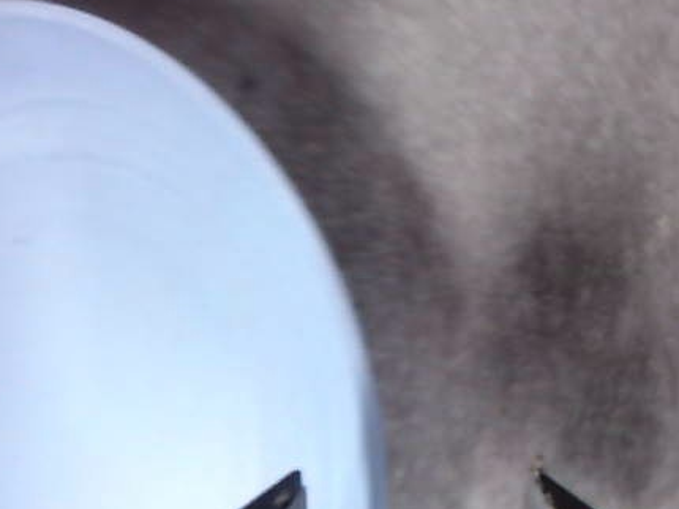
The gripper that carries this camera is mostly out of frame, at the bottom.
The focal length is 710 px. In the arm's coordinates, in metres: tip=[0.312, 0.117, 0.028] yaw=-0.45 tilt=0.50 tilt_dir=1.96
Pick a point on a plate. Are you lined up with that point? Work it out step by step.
Plate: at (131, 342)
Where the gripper would land: (451, 469)
Gap right in the picture ≈ -0.079 m
Gap up in the picture ≈ 0.026 m
Picture right, in the arm's axes = (cos(yaw), sin(yaw)) = (cos(-0.45), sin(-0.45)) = (0.900, -0.435)
Picture up, in the arm's axes = (-sin(yaw), cos(yaw)) = (0.435, 0.900)
Move = gap right * picture right + gap up * picture up = -0.079 * (0.900, -0.435) + 0.026 * (0.435, 0.900) = (-0.060, 0.058) m
New position = tip + move = (0.312, 0.117) + (-0.060, 0.058) = (0.252, 0.175) m
Distance to move = sqrt((-0.060)^2 + 0.058^2) = 0.083 m
Lined up (within 0.02 m)? 0.083 >= 0.02, so no
